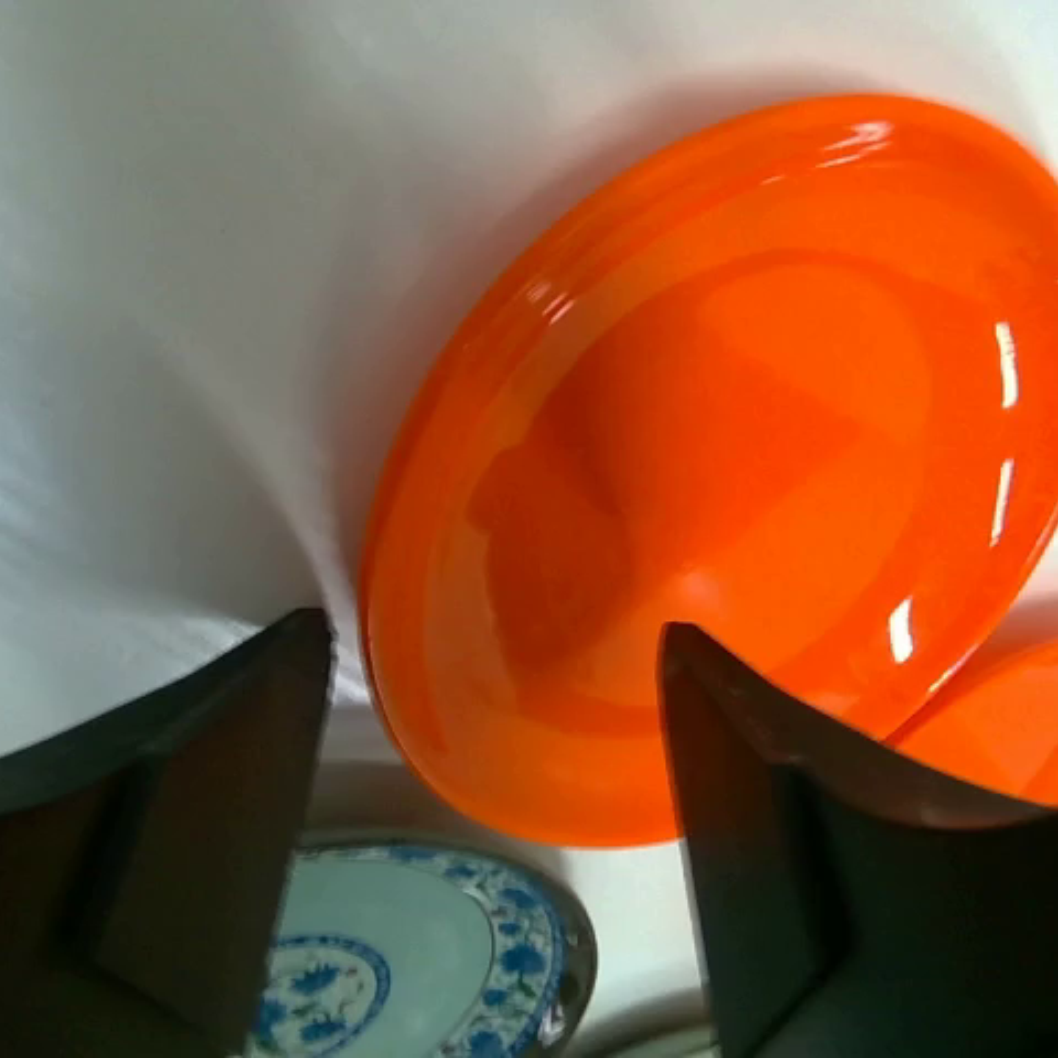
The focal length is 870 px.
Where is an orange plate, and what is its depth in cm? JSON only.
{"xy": [772, 402], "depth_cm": 15.7}
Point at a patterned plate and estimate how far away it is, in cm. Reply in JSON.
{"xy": [415, 948], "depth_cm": 20.3}
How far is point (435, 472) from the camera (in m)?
0.14
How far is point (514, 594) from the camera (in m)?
0.16
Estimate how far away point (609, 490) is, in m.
0.15
